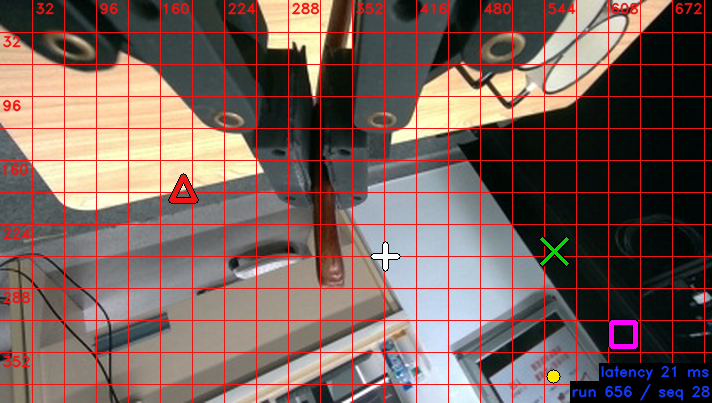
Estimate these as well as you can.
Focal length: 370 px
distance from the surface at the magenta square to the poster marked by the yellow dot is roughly 0.32 meters
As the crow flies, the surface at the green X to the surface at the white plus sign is 0.70 meters.
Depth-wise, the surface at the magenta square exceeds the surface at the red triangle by 0.97 meters.
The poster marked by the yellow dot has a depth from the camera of 1.47 meters.
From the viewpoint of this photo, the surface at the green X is 1.50 meters away.
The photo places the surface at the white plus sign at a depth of 1.58 meters.
